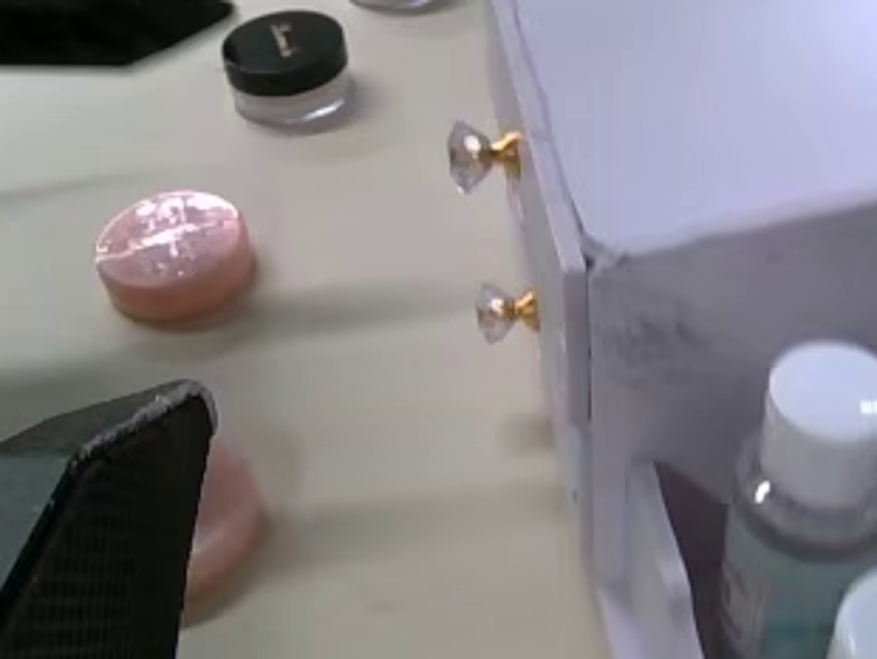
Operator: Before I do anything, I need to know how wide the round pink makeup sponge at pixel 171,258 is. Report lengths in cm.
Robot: Probably around 5.2 centimeters.
